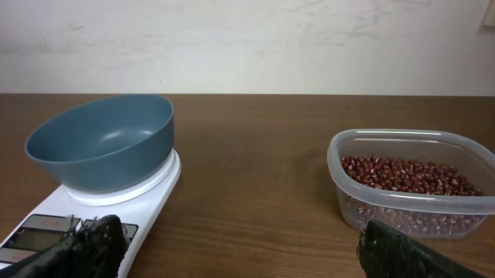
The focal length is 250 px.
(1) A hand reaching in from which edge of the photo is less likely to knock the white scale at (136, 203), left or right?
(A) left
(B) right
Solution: B
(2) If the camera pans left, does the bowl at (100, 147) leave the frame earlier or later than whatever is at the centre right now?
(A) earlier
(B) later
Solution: B
